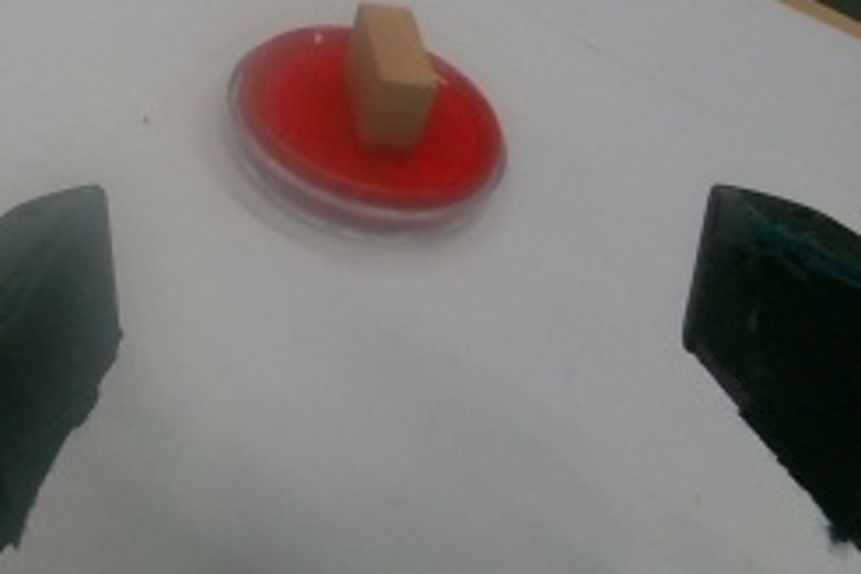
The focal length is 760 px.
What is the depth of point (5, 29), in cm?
22.0
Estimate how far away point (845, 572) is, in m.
0.166
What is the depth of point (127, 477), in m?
0.139
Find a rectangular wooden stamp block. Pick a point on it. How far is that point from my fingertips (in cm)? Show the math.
Where the fingertips would meet: pixel (401, 250), depth ~ 11.2 cm
Rectangular wooden stamp block: pixel (393, 78), depth ~ 18.3 cm
Ahead = object depth - fingertip depth = 18.3 - 11.2 = 7.1 cm
Right of the fingertips ~ 0.4 cm
Down from the fingertips ~ -3.7 cm
Straight-line distance = sqrt(ahead**2 + right**2 + down**2) = sqrt(7.1**2 + 0.4**2 + (-3.7)**2) = 8.0 cm
